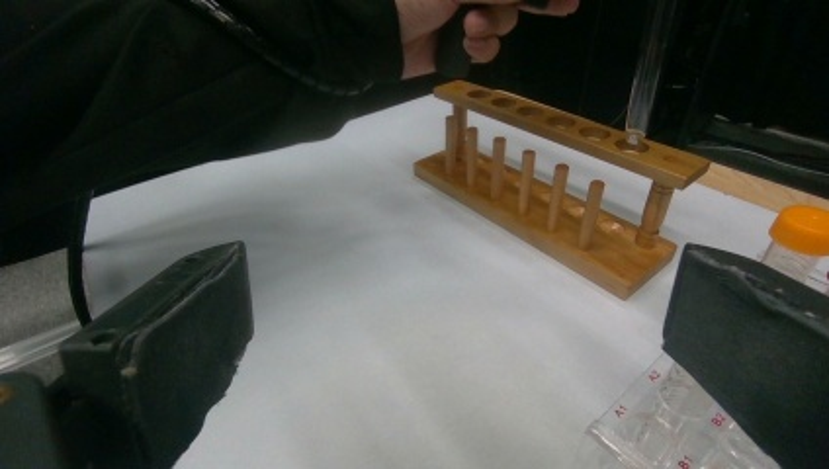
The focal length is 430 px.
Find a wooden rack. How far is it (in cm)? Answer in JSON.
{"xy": [616, 251], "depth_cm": 31.5}
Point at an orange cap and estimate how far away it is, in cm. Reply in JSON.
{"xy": [798, 229], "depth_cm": 16.3}
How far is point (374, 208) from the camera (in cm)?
40.5
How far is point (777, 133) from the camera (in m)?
1.763
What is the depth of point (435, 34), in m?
0.280
